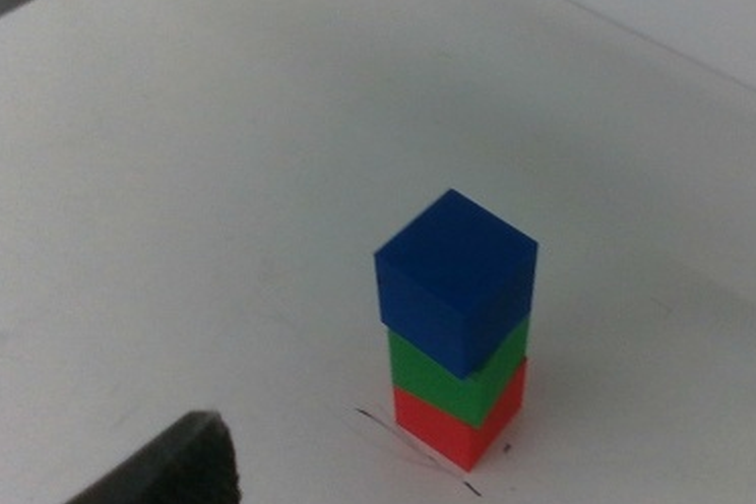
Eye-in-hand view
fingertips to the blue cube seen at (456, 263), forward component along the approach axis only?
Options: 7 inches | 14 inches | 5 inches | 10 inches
10 inches

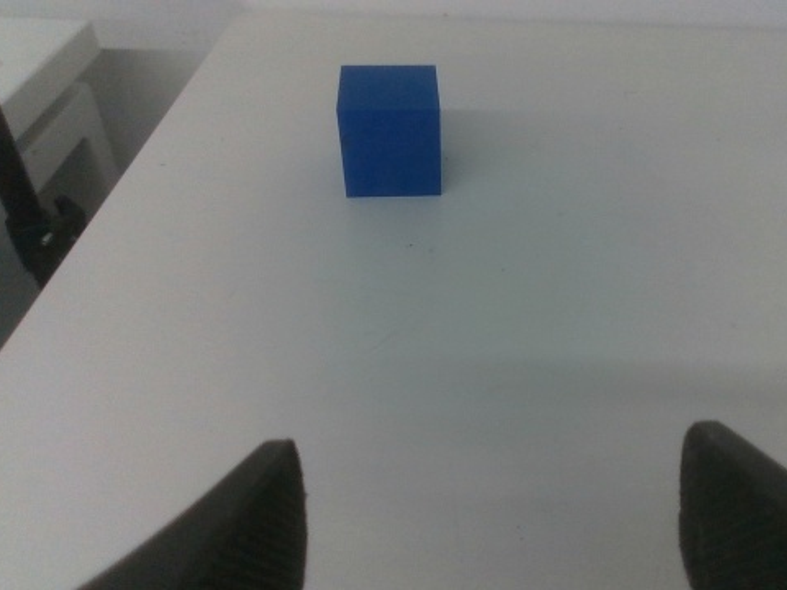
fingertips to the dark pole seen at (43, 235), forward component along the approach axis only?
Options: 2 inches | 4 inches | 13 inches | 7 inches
13 inches

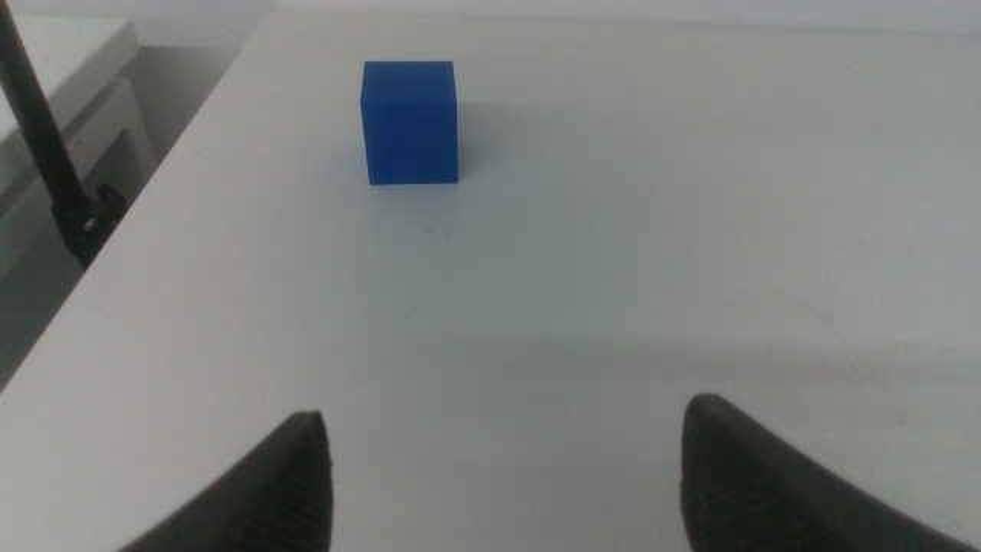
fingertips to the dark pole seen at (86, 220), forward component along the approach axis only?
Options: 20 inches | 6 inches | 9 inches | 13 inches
13 inches

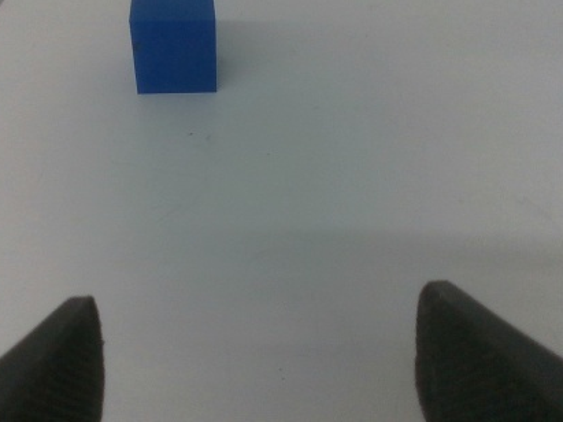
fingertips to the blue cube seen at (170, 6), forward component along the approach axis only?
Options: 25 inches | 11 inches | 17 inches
11 inches

